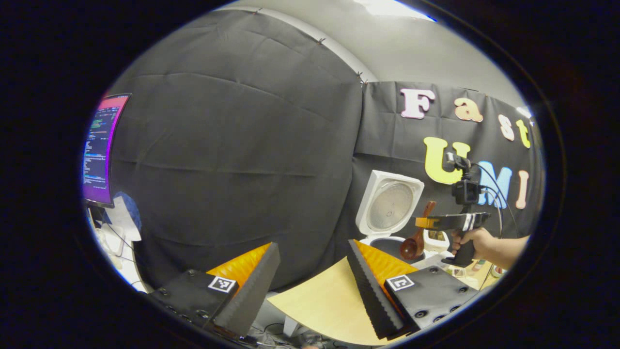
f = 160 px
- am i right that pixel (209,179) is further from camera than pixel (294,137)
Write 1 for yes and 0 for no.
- 0
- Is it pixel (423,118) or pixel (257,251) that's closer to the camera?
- pixel (257,251)
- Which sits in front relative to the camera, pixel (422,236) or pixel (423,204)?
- pixel (422,236)
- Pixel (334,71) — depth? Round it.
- 92 centimeters
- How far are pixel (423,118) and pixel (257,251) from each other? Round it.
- 129 centimeters
